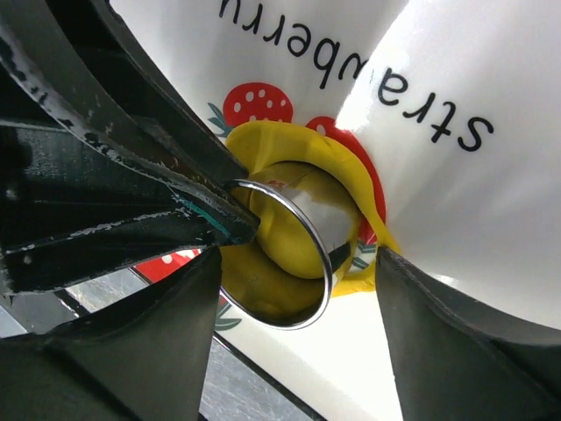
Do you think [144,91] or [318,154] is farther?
[318,154]

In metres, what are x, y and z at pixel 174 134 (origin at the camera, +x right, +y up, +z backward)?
(-0.035, 0.026, -0.130)

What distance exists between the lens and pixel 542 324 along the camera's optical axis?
0.12 metres

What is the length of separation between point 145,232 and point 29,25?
0.07m

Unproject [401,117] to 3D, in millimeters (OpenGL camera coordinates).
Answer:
(40, 31, -124)

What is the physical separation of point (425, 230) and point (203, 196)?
0.260 ft

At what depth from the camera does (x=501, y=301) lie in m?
0.13

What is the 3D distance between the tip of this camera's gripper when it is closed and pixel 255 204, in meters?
0.03

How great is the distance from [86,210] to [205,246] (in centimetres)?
4.5

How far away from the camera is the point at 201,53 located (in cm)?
15.7

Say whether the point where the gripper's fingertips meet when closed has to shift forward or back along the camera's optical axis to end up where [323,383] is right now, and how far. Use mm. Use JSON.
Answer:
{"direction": "forward", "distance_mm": 51}

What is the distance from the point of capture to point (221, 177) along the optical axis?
0.494 feet

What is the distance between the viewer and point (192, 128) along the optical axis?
0.434ft

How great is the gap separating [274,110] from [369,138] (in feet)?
0.13

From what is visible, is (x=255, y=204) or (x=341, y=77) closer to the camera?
(x=341, y=77)

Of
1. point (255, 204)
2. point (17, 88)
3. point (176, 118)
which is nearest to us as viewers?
point (17, 88)

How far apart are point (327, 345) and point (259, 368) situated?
0.06 meters

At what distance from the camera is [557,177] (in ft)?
0.35

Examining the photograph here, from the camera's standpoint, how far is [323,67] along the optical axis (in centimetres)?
13.2

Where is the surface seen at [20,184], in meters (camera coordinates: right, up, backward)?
(-0.067, 0.007, -0.101)

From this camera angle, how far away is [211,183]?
12.3 centimetres

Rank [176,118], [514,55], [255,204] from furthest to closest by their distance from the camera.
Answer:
[255,204]
[176,118]
[514,55]

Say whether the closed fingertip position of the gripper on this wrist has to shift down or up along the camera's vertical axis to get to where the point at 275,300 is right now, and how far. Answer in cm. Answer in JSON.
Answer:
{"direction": "down", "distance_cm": 1.9}

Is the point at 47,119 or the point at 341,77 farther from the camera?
the point at 341,77

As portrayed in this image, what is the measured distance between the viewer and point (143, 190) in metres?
0.11

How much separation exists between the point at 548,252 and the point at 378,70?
0.262ft

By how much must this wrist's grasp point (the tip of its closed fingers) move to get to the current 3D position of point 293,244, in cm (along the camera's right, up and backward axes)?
(-0.2, 0.4, -0.9)
